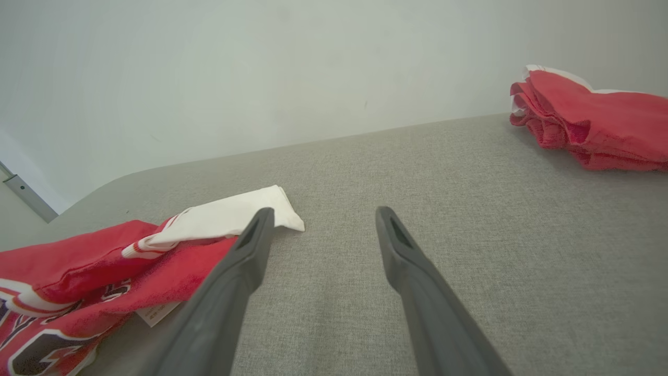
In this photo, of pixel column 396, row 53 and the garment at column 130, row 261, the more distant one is pixel column 396, row 53.
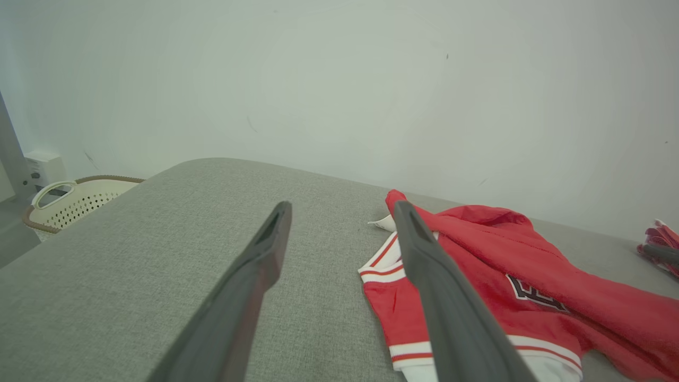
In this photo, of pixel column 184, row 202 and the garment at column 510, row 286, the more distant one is pixel column 184, row 202.
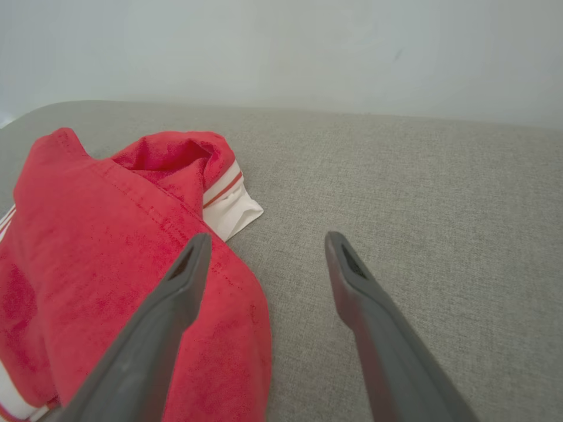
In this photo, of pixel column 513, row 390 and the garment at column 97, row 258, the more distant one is the garment at column 97, row 258.
